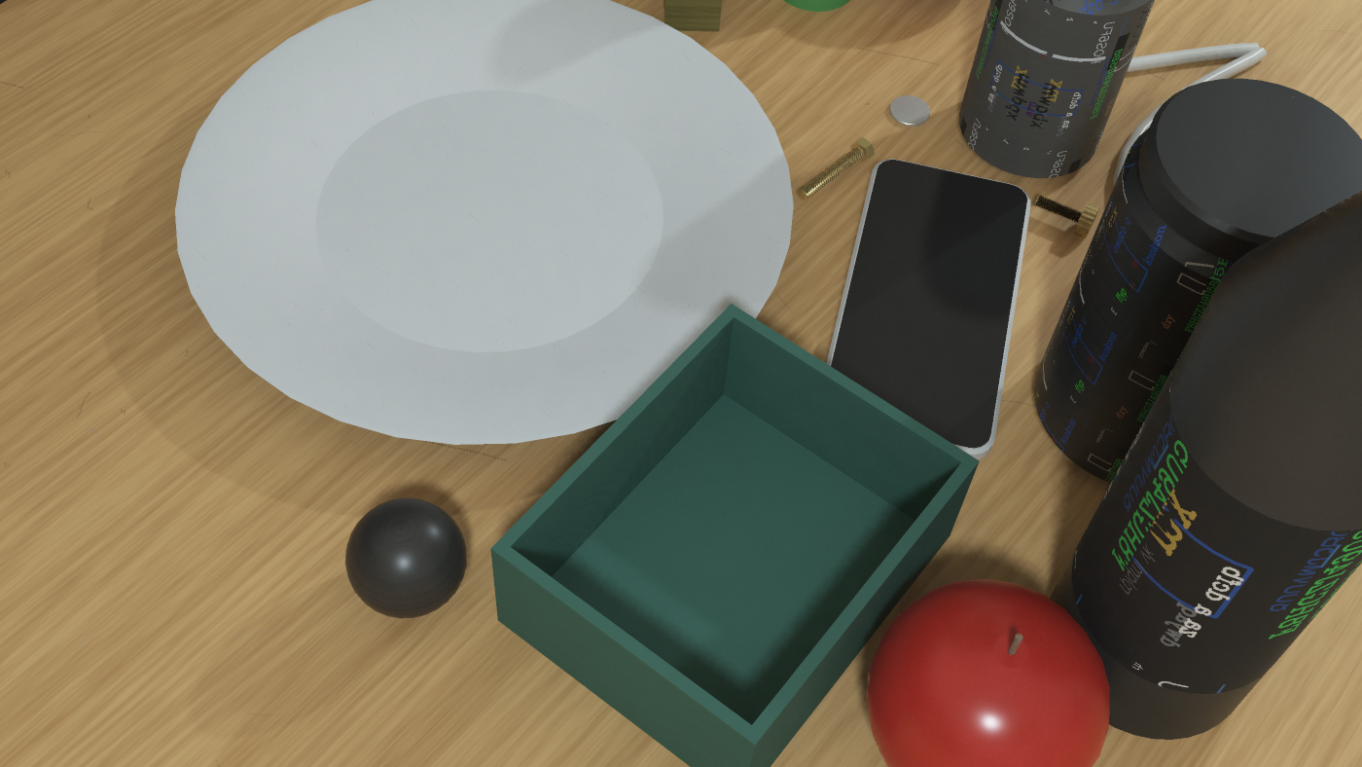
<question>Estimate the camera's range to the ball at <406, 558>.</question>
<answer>Estimated at 53.0 cm.</answer>
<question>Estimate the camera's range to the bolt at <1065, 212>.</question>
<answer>Estimated at 68.0 cm.</answer>
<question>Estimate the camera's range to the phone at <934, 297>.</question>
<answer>Estimated at 65.0 cm.</answer>
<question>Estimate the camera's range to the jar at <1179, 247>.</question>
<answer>Estimated at 50.5 cm.</answer>
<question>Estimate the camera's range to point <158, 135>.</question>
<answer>Estimated at 69.0 cm.</answer>
